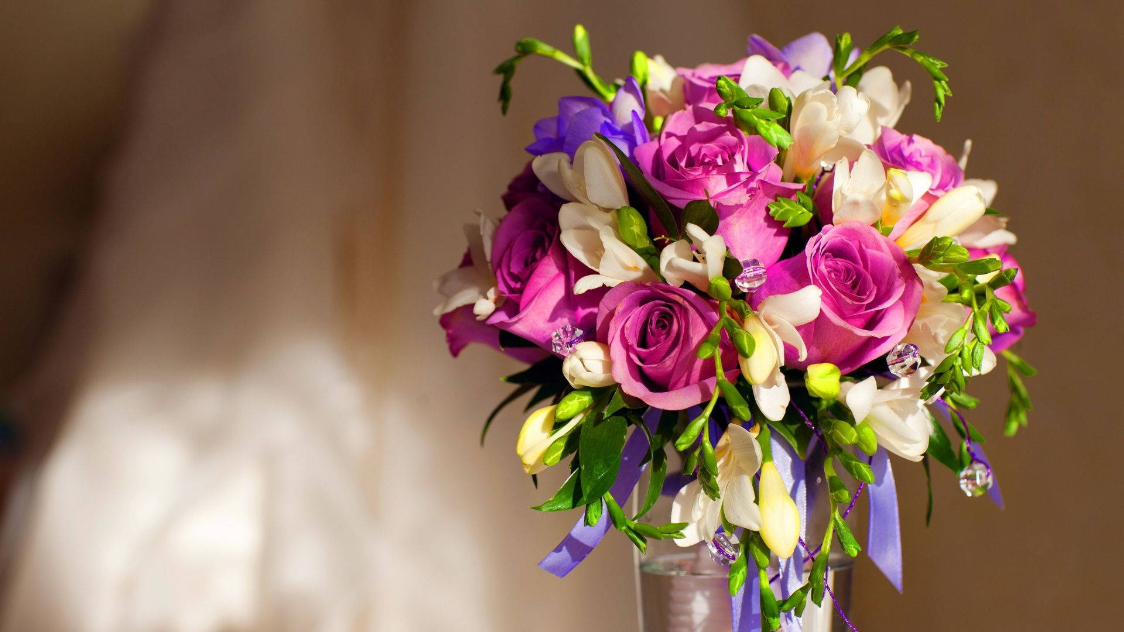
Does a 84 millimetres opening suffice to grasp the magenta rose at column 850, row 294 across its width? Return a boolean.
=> true
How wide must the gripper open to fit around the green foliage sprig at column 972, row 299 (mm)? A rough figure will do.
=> 24
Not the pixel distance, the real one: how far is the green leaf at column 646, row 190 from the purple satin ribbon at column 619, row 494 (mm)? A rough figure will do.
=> 122
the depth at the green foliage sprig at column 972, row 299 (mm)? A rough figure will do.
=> 449
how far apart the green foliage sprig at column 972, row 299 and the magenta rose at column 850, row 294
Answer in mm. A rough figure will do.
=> 46
